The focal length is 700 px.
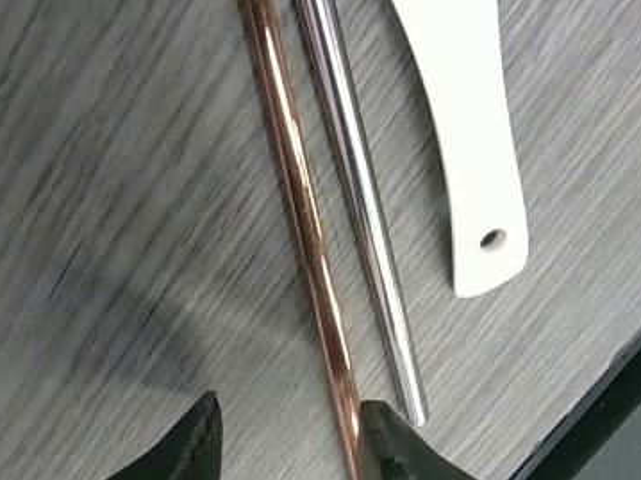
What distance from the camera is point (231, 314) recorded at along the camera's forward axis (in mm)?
144

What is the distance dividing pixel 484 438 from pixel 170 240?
0.11 metres

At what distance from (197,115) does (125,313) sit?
0.04 metres

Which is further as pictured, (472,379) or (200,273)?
(472,379)

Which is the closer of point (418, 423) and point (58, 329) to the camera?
point (58, 329)

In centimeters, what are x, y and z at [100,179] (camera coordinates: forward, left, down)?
(12.4, 3.8, -1.0)

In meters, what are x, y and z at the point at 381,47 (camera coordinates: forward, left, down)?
(0.130, -0.011, -0.034)

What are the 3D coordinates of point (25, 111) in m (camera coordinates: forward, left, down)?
(0.115, 0.048, -0.021)

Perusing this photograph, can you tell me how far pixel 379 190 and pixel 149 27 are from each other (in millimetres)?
54

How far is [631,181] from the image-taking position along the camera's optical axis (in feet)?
0.54

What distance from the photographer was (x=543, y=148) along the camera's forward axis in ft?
0.50

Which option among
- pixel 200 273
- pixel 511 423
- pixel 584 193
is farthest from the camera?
pixel 511 423

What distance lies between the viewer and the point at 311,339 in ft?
0.51

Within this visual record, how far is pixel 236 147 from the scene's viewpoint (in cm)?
13.0

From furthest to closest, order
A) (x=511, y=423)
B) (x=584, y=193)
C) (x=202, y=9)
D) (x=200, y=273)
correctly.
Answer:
(x=511, y=423)
(x=584, y=193)
(x=200, y=273)
(x=202, y=9)

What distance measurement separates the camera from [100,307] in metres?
0.13

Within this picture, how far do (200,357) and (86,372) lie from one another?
2.3 centimetres

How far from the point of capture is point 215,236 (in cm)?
13.6

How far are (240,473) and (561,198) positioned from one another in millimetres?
99

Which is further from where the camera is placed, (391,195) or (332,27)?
(391,195)

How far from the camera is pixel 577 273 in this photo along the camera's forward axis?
0.17 m

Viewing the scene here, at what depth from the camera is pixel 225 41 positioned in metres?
0.12

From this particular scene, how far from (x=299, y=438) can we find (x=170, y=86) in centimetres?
8.8
